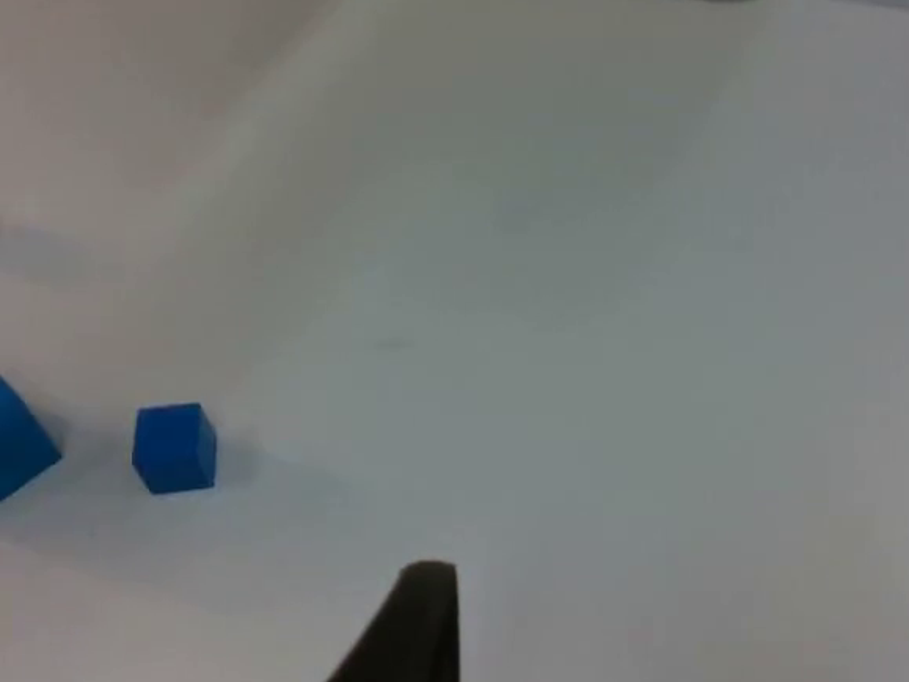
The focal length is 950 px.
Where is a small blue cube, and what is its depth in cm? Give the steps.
Pixel: (176, 437)
Edge pixels: (169, 405), (178, 491)
Span in pixels = sqrt((178 - 169)**2 + (491 - 405)**2) = 86 px
Actual span ~ 3.9 cm
Distance from the camera = focal length * actual span / span in pixels = 950 * 3.9 / 86 = 43.1 cm
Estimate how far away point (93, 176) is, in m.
0.58
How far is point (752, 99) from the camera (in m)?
0.63
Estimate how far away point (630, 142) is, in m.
0.60
